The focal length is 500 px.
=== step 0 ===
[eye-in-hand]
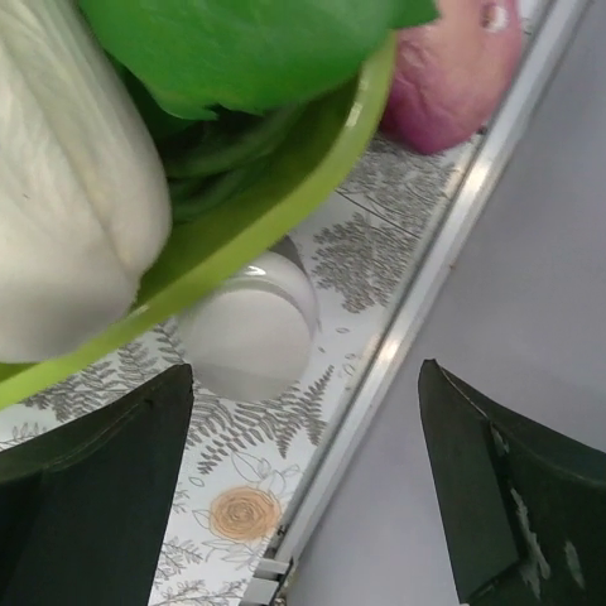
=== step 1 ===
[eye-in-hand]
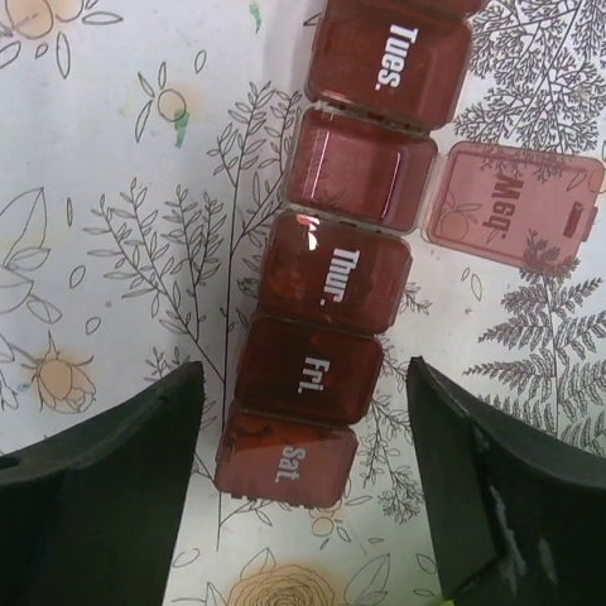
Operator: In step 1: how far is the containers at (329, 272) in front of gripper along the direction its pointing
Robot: 1.2 cm.
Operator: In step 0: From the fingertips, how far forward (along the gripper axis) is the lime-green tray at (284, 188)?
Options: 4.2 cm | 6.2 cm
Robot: 4.2 cm
